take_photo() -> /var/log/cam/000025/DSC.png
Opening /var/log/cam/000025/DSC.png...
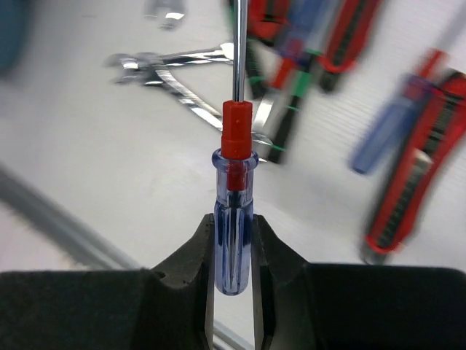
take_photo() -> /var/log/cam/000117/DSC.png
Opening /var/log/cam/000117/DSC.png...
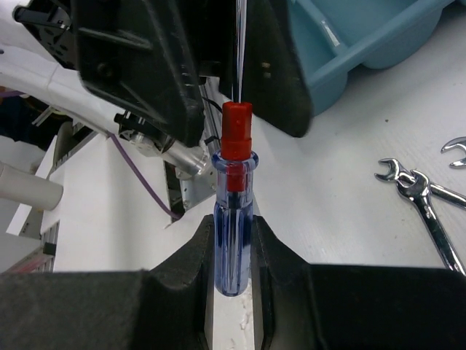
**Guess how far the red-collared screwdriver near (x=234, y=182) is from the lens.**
12.1 centimeters

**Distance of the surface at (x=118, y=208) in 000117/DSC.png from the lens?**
61.6 centimeters

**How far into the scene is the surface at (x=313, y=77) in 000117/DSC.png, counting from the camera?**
33.6 centimeters

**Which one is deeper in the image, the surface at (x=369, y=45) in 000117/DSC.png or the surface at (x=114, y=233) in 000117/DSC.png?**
the surface at (x=114, y=233) in 000117/DSC.png

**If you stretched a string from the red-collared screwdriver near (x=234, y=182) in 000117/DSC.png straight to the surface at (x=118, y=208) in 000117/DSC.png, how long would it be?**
56.1 centimeters

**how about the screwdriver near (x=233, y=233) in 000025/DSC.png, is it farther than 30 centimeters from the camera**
no

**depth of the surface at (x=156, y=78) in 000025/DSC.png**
29.7 centimeters

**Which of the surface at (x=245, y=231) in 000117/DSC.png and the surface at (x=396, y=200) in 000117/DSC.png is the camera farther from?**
the surface at (x=396, y=200) in 000117/DSC.png

